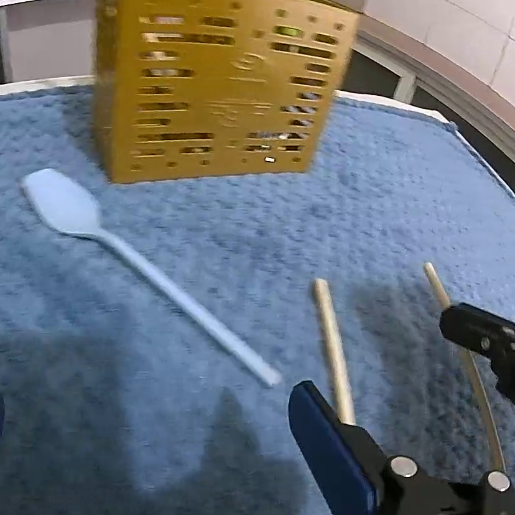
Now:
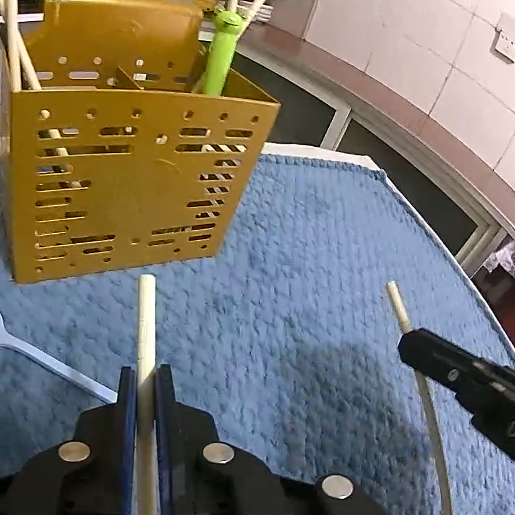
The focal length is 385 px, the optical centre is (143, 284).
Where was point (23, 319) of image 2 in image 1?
[120, 213]
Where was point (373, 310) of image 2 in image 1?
[460, 238]
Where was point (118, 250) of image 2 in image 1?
[216, 152]
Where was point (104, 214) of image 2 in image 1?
[204, 109]
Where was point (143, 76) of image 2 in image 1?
out of view
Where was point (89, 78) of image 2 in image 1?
out of view
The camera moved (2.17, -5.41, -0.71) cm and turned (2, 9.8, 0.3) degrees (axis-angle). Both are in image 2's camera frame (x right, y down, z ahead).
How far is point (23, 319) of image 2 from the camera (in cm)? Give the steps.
In image 1: (120, 213)
Lens distortion: small
Corrected for the turn = (120, 213) rotated by (-2, -9.8, -0.3) degrees = (53, 226)
Parallax in y = 226 - 319 = -93 px
Pixels from centre = 226 - 284 = -58 px
Depth = (focal length × move down - pixels from centre × move ahead) / parallax = (385 × (-5.41) - (-58) × (-0.71)) / (-93) = (-2082.85 - 41.18) / (-93) = -2124.03 / (-93) = 22.8 cm
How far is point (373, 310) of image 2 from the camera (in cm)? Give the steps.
In image 1: (460, 238)
Lens distortion: too large to triangulate
Estimated depth ≈ 29.1 cm
